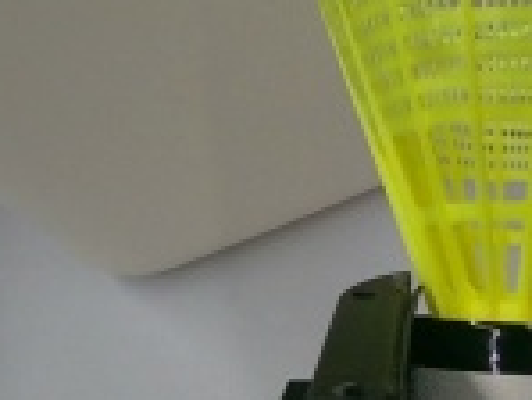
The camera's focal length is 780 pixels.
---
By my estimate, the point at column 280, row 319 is 10.1 in from the camera.
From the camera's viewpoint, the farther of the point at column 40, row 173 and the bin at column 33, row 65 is the point at column 40, row 173.
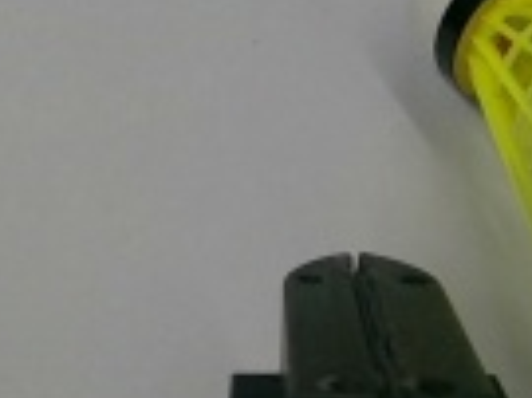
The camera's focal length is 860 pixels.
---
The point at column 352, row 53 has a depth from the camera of 7.2 in.
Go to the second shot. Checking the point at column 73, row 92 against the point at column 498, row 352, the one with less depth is the point at column 498, row 352.
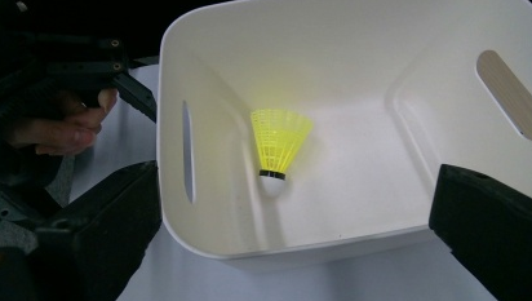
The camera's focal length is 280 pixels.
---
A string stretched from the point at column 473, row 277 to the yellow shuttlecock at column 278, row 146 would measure 8.3 in.
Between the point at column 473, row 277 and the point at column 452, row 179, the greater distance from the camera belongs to the point at column 473, row 277.
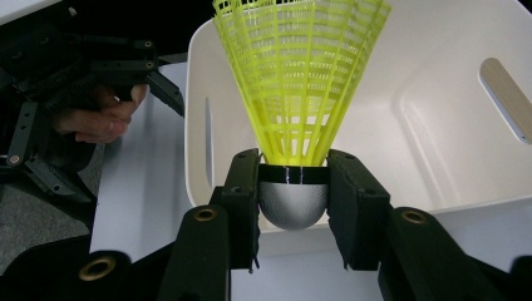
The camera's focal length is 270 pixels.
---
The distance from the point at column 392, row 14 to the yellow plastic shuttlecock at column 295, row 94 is 8.9 in.
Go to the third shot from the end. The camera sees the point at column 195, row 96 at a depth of 7.2 in.
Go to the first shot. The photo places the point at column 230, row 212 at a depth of 9.8 in.
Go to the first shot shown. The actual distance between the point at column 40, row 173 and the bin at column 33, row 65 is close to 1.6 in.
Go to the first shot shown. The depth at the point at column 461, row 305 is 3.5 in.
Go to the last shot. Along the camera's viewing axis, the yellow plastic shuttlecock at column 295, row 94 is 3.4 in out.
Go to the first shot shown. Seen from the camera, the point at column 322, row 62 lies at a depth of 8.1 in.
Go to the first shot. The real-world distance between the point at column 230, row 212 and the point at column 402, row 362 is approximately 6.8 in.
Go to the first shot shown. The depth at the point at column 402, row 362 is 3.1 in.
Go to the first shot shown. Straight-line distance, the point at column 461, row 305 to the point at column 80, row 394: 7.9 in.
